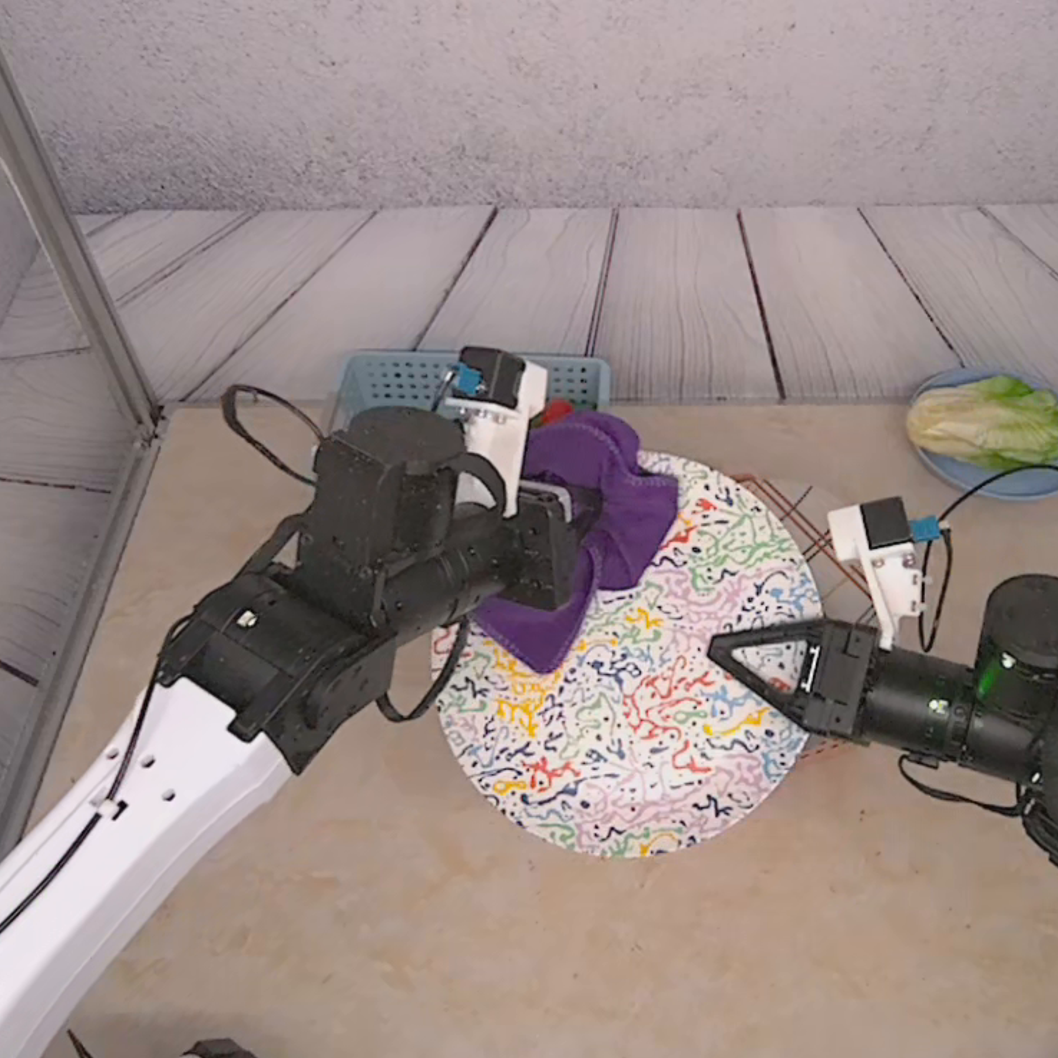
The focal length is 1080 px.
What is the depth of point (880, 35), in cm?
94.9
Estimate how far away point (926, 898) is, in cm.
87.8
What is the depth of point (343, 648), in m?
0.49
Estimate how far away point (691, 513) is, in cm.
69.5
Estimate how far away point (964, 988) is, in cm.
83.1
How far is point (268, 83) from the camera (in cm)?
98.2
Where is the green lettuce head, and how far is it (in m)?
(1009, 423), 1.131 m
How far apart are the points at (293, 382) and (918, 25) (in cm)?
75.4
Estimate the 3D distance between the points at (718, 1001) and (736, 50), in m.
0.79
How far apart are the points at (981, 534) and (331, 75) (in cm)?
78.4
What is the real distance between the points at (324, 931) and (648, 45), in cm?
79.7
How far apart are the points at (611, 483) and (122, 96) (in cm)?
64.8
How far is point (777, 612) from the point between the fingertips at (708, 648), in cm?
4.8
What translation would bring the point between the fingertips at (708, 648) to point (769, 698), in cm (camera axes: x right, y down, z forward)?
3.2, 2.4, -3.5
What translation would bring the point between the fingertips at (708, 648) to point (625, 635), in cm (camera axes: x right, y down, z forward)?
-5.1, -0.5, 1.9
